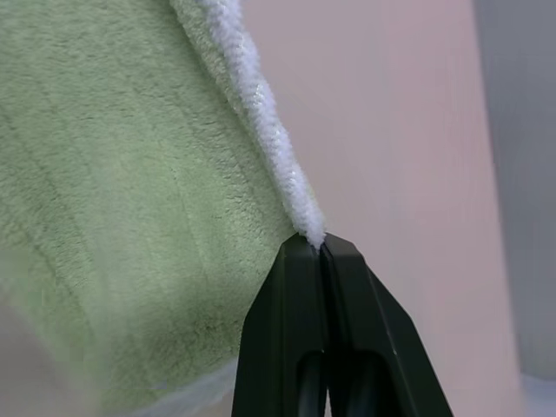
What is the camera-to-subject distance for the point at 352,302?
65mm

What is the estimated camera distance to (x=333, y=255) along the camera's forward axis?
75 mm

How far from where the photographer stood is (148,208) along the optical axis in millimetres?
101

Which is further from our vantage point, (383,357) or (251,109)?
(251,109)

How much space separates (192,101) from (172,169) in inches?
0.80

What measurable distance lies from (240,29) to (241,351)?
7.0cm

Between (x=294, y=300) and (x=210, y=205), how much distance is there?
4.6 centimetres

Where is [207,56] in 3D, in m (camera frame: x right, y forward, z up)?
(-0.017, 0.089, 0.039)

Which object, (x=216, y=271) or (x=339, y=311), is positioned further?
(x=216, y=271)

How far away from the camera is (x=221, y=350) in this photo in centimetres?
10.7

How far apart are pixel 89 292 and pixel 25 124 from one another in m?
0.051

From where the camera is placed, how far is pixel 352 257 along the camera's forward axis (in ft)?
0.251

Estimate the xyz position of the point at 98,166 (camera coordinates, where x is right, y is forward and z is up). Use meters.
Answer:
(-0.051, 0.099, 0.012)

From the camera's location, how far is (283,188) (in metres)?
0.084

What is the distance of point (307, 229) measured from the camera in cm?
8.4

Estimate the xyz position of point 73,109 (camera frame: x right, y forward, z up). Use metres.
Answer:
(-0.056, 0.095, 0.028)

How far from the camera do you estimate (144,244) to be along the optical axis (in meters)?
0.102

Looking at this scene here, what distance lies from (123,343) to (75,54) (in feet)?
0.275

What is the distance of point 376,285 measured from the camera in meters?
0.073

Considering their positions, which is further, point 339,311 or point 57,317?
point 57,317

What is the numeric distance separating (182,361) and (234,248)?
0.124ft
